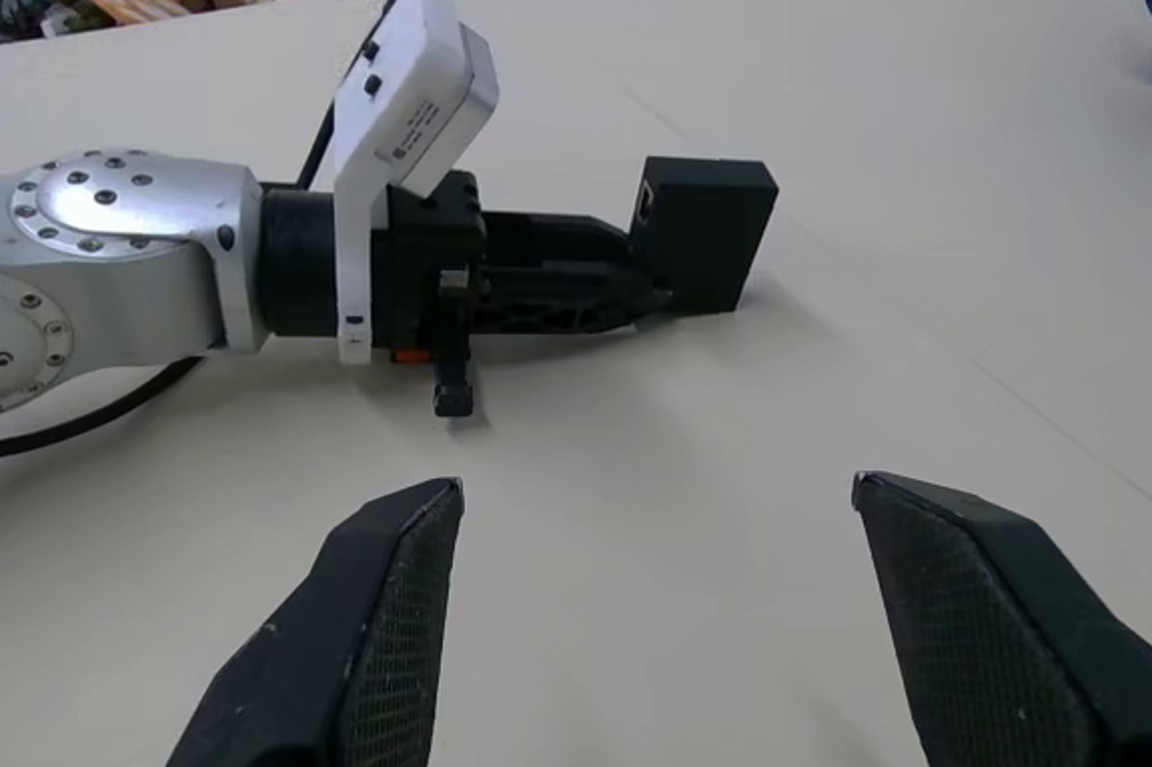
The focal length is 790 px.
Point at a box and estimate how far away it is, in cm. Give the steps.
Location: (710, 231)
Endpoints: (682, 312), (715, 159)
Size in pixels = √((715 − 682)² + (312 − 159)²) = 157 px
True size ≈ 5.6 cm
Distance from the camera = focal length × true size / size in pixels = 790 × 5.6 / 157 = 28.2 cm
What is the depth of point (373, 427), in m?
0.26
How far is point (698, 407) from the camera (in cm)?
27.0
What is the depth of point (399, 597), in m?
0.07
